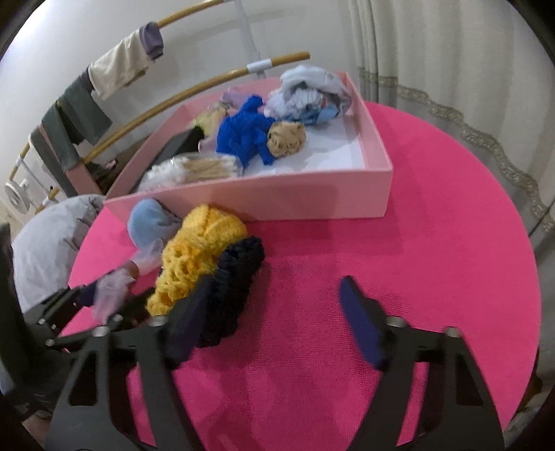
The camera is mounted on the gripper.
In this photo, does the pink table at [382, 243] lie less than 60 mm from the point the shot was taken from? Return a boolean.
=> False
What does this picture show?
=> A black gripper reaches over a bright pink table, with a pale pink box of bundled cloth and small items at the back and more bundles beside the gripper on the left.
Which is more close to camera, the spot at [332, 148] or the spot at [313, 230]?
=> The spot at [313, 230].
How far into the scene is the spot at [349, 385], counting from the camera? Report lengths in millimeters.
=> 92 mm.
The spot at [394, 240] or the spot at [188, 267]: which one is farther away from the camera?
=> The spot at [394, 240].
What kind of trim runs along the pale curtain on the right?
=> A grey, lace-like decorative band
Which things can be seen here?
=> There is a pink table, a light pink box, bundled cloth items, clear plastic packaging, a black gripper, a rack with hanging cloths and a pale curtain.
